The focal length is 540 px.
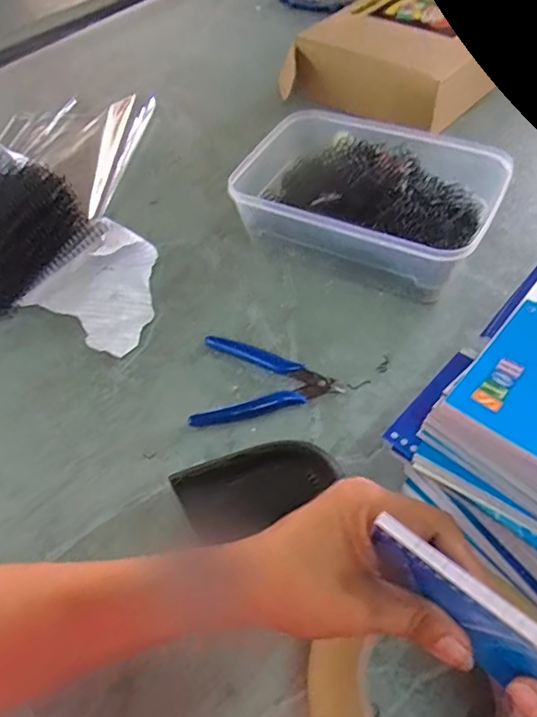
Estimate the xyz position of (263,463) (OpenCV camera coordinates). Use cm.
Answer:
(-0.4, 7.4, 37.9)

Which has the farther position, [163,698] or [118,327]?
[118,327]

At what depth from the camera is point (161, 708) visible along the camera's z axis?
316mm

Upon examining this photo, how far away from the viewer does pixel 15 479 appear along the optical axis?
40.9 cm

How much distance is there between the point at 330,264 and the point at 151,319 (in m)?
0.18

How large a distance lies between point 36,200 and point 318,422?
37.1cm

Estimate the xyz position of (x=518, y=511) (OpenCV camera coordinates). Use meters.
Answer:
(0.125, 0.076, 0.268)

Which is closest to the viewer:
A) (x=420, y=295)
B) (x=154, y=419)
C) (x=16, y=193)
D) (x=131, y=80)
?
(x=154, y=419)

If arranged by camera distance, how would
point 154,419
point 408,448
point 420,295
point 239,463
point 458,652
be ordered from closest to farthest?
point 458,652
point 408,448
point 239,463
point 154,419
point 420,295

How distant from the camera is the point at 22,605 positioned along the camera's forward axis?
10.27 inches

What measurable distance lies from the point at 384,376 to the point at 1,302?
0.38 meters

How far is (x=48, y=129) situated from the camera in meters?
0.74

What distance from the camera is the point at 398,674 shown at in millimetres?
316

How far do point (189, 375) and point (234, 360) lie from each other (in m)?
0.04

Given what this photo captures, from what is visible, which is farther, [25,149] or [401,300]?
[25,149]

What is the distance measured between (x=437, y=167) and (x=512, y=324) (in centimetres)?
32.8

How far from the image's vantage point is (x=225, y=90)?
76.7 cm

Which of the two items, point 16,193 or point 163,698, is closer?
point 163,698

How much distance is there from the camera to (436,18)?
0.71m

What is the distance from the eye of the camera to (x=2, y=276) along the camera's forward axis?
52.5 cm

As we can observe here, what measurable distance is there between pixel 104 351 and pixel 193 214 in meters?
0.21

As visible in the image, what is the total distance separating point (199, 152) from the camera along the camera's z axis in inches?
27.33

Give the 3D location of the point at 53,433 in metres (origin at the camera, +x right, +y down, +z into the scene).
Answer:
(-0.175, 0.061, 0.435)
